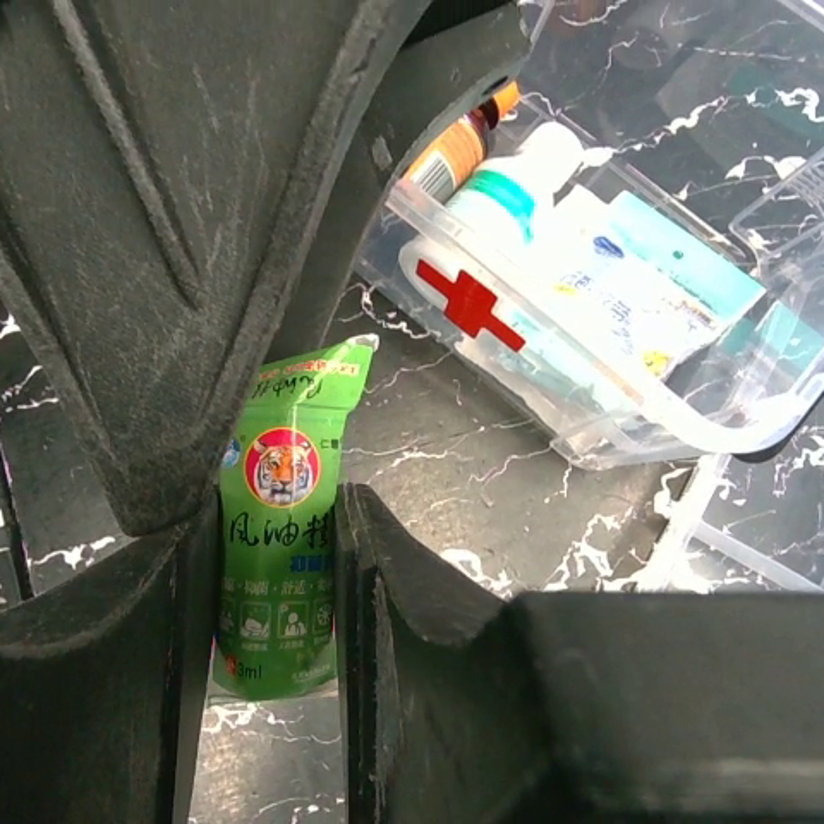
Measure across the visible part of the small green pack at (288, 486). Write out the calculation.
True span ≈ 6.7 cm
Edge pixels: (262, 699), (305, 355)
Span in the image = sqrt((305 - 262)^2 + (699 - 355)^2) = 347 px
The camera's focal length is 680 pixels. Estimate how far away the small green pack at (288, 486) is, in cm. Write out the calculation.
Distance from the camera = focal length * true span / span in the image = 680 * 6.7 / 347 = 13.1 cm
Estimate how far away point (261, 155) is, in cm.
8.8
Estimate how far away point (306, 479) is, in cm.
12.9
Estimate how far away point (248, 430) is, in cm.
12.8
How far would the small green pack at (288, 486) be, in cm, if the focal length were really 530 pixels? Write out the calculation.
Distance from the camera = focal length * true span / span in the image = 530 * 6.7 / 347 = 10.2 cm
